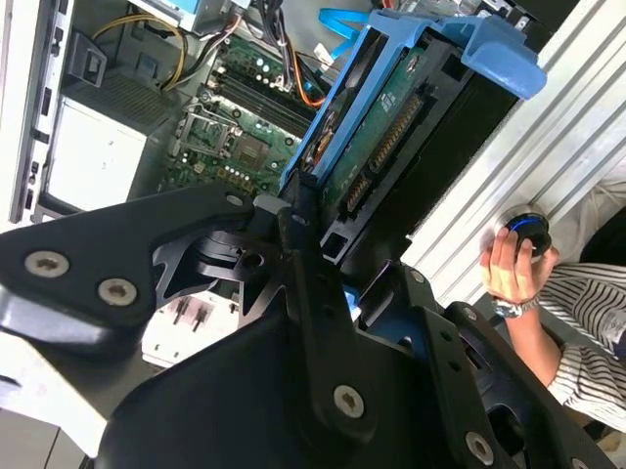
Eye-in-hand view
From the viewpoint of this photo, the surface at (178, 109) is 44.6 cm away.
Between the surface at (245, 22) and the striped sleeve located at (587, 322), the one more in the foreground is the surface at (245, 22).
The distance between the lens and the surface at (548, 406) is 9.0 cm.
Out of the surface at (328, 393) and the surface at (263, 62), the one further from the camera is the surface at (263, 62).
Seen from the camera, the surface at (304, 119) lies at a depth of 47.7 cm.
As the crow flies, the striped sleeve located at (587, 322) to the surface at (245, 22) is 83.9 cm.
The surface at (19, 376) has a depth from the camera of 6.6 cm.
